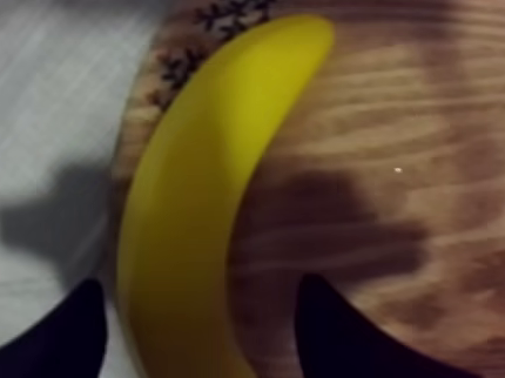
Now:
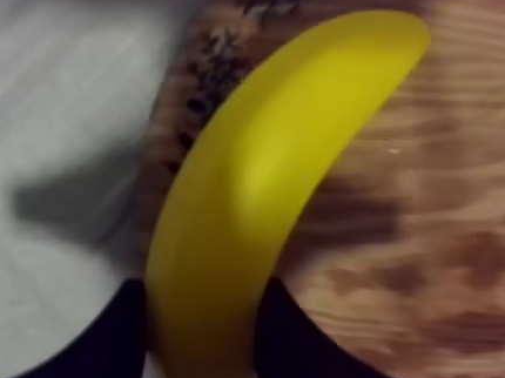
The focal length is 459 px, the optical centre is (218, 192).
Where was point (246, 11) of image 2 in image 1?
[208, 26]
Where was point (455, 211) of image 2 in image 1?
[472, 231]
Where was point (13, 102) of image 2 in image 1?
out of view
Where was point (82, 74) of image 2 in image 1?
[41, 114]
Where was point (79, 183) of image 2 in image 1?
[50, 233]
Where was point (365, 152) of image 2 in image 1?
[365, 173]
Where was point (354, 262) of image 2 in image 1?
[361, 298]
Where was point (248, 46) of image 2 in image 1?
hidden
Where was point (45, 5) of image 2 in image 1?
out of view
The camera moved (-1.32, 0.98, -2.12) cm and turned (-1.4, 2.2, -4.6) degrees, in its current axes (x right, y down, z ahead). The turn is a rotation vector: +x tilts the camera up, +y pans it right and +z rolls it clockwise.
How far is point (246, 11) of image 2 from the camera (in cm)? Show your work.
Match in image 1: (208, 26)
Lens distortion: too large to triangulate
Depth by eye ≈ 15.9 cm
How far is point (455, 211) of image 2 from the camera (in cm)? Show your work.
Match in image 1: (472, 231)
Lens distortion: too large to triangulate
Depth by eye ≈ 17.6 cm
